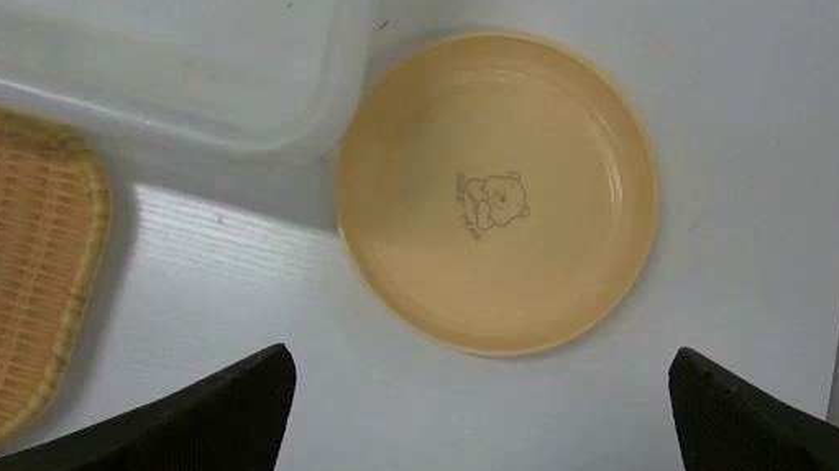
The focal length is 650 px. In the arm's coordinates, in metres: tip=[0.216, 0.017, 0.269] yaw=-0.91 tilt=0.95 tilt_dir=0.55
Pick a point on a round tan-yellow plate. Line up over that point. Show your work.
Round tan-yellow plate: pixel (499, 182)
Going straight down, the gripper lands at: (440, 338)
Gap right in the picture ~ 0.037 m
Gap up in the picture ~ 0.098 m
Picture right, in the arm's axes = (cos(yaw), sin(yaw)) = (cos(-0.91), sin(-0.91)) = (0.614, -0.790)
Picture up, in the arm's axes = (-sin(yaw), cos(yaw)) = (0.790, 0.614)
Move = gap right * picture right + gap up * picture up = 0.037 * (0.614, -0.790) + 0.098 * (0.790, 0.614) = (0.100, 0.031) m
Goal = tip + move = (0.216, 0.017) + (0.100, 0.031) = (0.316, 0.048) m
Length of the move = sqrt(0.100**2 + 0.031**2) = 0.105 m
Lined up already (within 0.02 m)? 0.105 >= 0.02, so no
